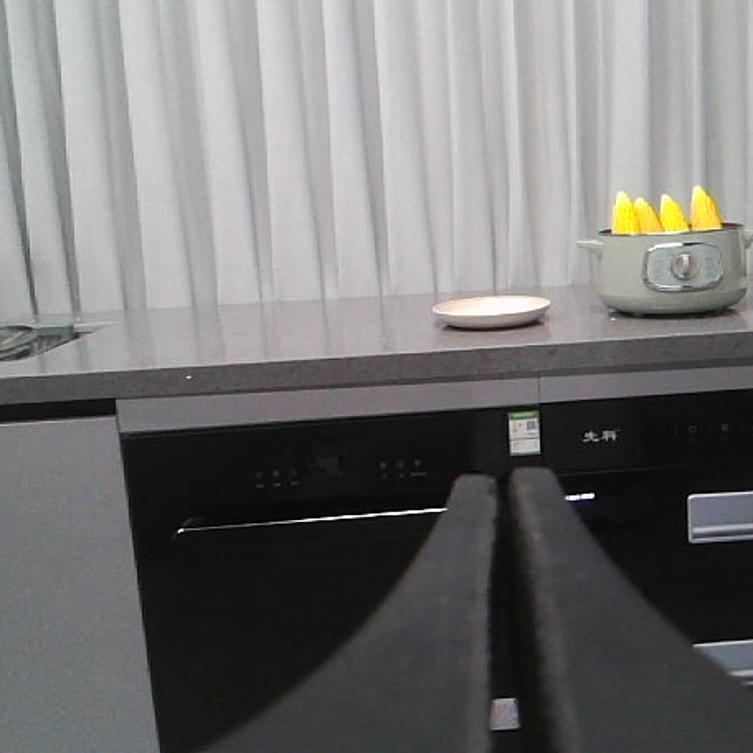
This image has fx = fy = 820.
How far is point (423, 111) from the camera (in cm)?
172.4
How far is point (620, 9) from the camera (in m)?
1.67
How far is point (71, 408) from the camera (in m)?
1.13
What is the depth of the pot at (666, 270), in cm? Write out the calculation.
Actual span ≈ 22.7 cm
Edge pixels: (598, 275), (745, 265)
Apparent span = √((745 − 598)² + (275 − 265)²) = 147 px
Depth = focal length × actual span / apparent span = 820 × 22.7 / 147 = 126.6 cm
